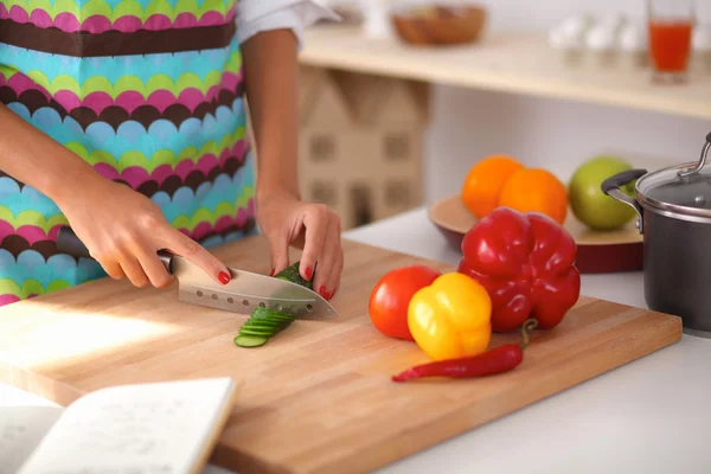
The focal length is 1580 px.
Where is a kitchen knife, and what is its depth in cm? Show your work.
Position in the image: (218, 293)
Endpoints: (57, 243), (337, 314)
Apparent size = √((337 - 57)² + (314 - 243)²) = 289 px
Physical size ≈ 27.9 cm
Depth = focal length × physical size / apparent size = 1580 × 27.9 / 289 = 152.5 cm
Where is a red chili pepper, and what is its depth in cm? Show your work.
Position in the image: (474, 363)
Endpoints: (394, 380), (527, 344)
Apparent size = √((527 - 394)² + (380 - 344)²) = 138 px
Physical size ≈ 12.1 cm
Depth = focal length × physical size / apparent size = 1580 × 12.1 / 138 = 138.5 cm
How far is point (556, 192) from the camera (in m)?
1.688
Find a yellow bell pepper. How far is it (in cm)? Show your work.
Position in the image: (452, 318)
Endpoints: (428, 354), (474, 280)
Apparent size = √((474 - 428)² + (354 - 280)²) = 87 px
Physical size ≈ 7.8 cm
Depth = focal length × physical size / apparent size = 1580 × 7.8 / 87 = 141.7 cm
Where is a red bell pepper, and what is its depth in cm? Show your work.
Position in the image: (523, 267)
Endpoints: (485, 217), (562, 319)
Apparent size = √((562 - 485)² + (319 - 217)²) = 128 px
Physical size ≈ 11.9 cm
Depth = focal length × physical size / apparent size = 1580 × 11.9 / 128 = 146.9 cm
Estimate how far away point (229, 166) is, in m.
1.775
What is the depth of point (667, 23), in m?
2.421
